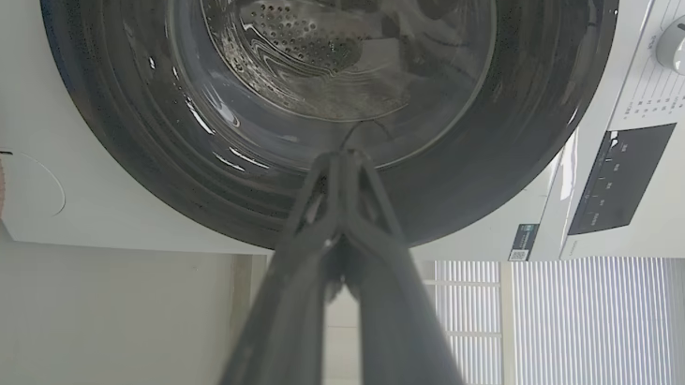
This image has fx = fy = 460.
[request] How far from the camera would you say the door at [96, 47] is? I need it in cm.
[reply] 40.5 centimeters
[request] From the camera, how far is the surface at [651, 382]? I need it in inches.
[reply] 75.3 inches
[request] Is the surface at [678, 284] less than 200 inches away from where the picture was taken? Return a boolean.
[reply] True
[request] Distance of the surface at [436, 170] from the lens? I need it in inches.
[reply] 19.2 inches
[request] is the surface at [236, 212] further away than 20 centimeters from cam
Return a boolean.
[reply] True
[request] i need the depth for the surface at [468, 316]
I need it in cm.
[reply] 200.2 centimeters
